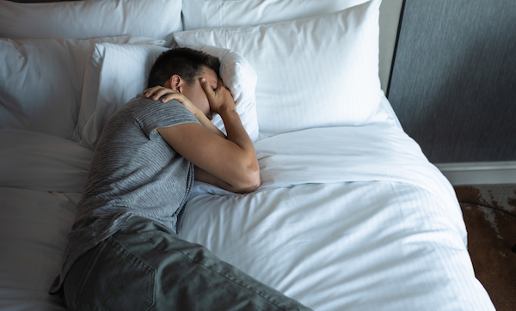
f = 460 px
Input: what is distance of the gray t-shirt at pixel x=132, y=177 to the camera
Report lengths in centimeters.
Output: About 129.2 centimeters.
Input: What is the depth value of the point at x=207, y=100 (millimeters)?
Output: About 1589 millimeters.
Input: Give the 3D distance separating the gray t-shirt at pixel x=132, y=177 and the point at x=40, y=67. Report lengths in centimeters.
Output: About 82.3 centimeters.
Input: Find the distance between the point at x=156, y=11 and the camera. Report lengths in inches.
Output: About 74.6 inches.
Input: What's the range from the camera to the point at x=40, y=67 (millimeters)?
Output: About 1805 millimeters.
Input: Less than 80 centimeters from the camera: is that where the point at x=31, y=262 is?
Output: No.
